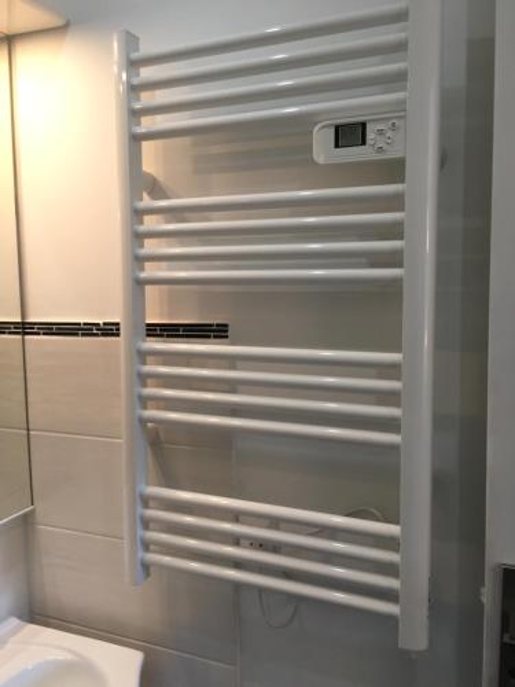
distance the white radiator pipe @ (279, 36) to the digital thermostat control panel @ (360, 139) (meters):
0.2
camera depth of the spot at (28, 199) (meters):
1.5
range the vertical side rail of radiator @ (132, 312) to the spot at (28, 199) (meters):
0.4
the white radiator pipe @ (279, 36) range from camera (meters):
1.2
